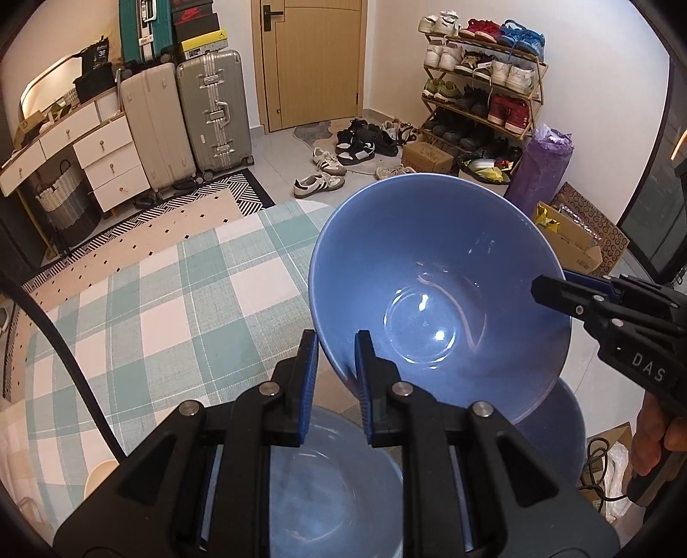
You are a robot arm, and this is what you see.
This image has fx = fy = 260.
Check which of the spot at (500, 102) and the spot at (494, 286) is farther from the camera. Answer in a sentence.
The spot at (500, 102) is further.
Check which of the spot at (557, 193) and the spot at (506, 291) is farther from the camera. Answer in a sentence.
The spot at (557, 193) is further.
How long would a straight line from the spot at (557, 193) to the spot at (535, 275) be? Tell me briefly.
Just about 1815 millimetres.
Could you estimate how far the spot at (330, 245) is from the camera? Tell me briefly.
155 millimetres from the camera.
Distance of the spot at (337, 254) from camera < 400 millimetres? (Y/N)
Y
